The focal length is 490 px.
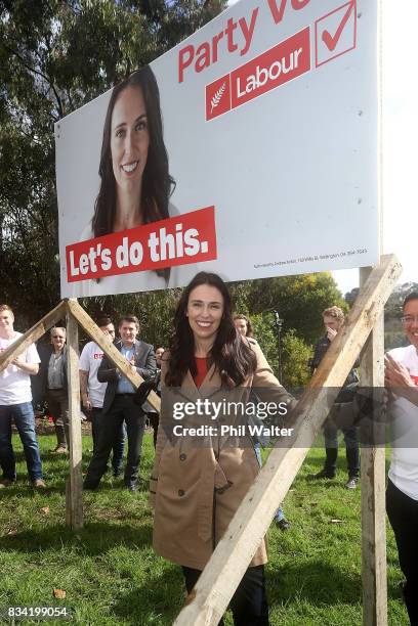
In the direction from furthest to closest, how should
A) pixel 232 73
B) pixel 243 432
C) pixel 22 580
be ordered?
pixel 22 580 > pixel 232 73 > pixel 243 432

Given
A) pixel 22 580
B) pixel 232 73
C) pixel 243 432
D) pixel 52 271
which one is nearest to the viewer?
pixel 243 432

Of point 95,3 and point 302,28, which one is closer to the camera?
point 302,28

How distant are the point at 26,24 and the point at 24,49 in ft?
1.97

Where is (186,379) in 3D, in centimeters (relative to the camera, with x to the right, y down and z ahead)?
(-10, 31, 229)

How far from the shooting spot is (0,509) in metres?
4.80

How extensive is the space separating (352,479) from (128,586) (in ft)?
10.1

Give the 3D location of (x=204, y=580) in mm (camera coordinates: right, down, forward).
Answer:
(-13, 773, 1420)

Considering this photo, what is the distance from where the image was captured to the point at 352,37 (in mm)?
2080

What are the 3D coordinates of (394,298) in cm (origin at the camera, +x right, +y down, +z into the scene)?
(142, -11, 375)

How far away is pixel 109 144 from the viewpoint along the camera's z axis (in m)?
3.80

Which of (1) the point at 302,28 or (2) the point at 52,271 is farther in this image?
(2) the point at 52,271

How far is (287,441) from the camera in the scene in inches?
67.8

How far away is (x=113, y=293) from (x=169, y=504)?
6.45ft

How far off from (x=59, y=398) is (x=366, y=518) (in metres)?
6.00

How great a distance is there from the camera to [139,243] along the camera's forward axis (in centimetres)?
352

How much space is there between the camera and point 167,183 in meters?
3.25

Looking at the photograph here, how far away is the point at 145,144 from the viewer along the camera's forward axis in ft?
11.4

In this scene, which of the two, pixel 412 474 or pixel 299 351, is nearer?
pixel 412 474

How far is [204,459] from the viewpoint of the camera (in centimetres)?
210

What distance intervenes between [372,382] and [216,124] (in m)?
1.68

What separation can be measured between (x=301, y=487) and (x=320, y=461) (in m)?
1.40

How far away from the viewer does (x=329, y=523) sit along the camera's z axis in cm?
444
